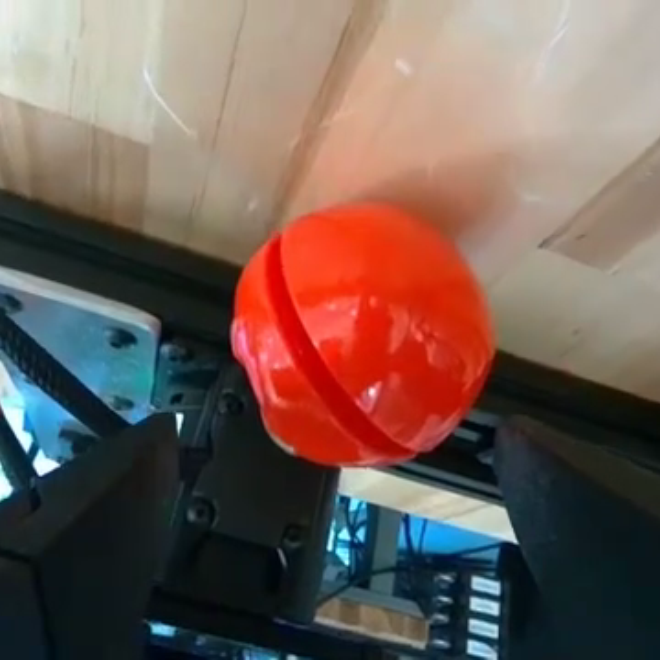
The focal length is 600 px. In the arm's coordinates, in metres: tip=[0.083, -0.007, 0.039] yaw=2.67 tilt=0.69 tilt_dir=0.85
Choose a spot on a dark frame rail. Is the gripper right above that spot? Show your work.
Dark frame rail: pixel (61, 220)
Where the gripper would land: (375, 220)
Gap right in the image ~ -0.081 m
Gap up in the image ~ -0.013 m
Image right, in the arm's axes = (cos(yaw), sin(yaw)) = (cos(2.67), sin(2.67)) = (-0.891, 0.454)
Image up, in the arm's axes = (-sin(yaw), cos(yaw)) = (-0.454, -0.891)
Move = gap right * image right + gap up * image up = -0.081 * (-0.891, 0.454) + (-0.013) * (-0.454, -0.891) = (0.078, -0.025) m
Goal = tip + move = (0.083, -0.007) + (0.078, -0.025) = (0.161, -0.032) m
Distance to move = sqrt(0.078**2 + (-0.025)**2) = 0.082 m
Lined up (within 0.02 m)? 0.082 >= 0.02, so no
